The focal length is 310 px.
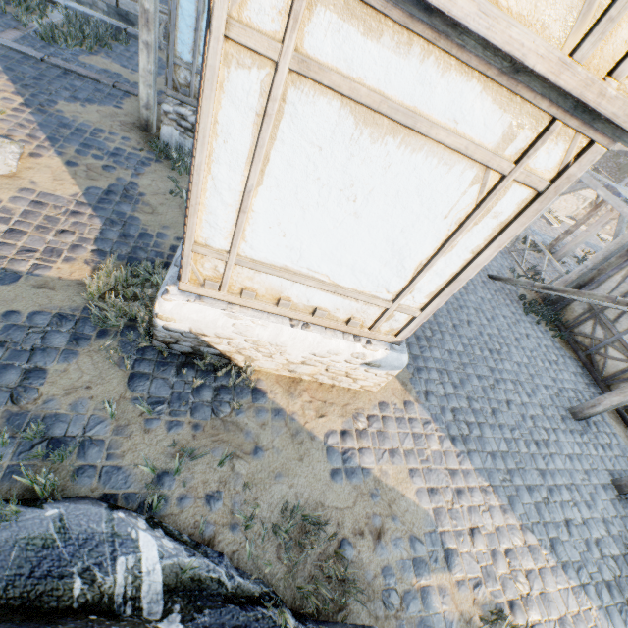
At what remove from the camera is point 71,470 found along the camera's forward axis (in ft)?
10.0

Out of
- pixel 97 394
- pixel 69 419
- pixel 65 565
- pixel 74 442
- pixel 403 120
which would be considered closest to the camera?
pixel 403 120

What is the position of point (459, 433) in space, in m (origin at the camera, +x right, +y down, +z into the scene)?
(2.43, 1.99, 5.23)

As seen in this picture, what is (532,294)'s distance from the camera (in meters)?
9.79

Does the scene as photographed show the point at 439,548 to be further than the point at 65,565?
Yes

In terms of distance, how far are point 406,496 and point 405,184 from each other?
12.7 feet

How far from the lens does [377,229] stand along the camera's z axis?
3045mm

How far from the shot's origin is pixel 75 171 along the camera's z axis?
551 cm

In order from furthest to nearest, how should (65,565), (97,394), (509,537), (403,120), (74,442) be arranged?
(509,537), (97,394), (74,442), (65,565), (403,120)

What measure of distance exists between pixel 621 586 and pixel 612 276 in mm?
6801

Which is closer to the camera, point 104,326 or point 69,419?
point 69,419

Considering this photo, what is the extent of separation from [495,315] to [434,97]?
718 cm

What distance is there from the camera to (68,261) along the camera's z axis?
4402mm

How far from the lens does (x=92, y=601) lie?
8.09 feet

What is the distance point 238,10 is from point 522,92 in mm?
1925

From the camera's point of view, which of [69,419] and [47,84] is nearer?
[69,419]

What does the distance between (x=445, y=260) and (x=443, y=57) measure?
179 centimetres

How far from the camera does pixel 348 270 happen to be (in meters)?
3.45

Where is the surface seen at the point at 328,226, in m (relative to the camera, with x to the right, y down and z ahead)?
(0.14, -0.84, 3.02)

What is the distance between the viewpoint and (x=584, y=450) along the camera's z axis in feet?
20.3

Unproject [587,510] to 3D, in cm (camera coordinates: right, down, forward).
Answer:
(458, 330, 527)

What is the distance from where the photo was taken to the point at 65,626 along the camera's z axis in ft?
6.91

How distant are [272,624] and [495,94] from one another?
15.0ft
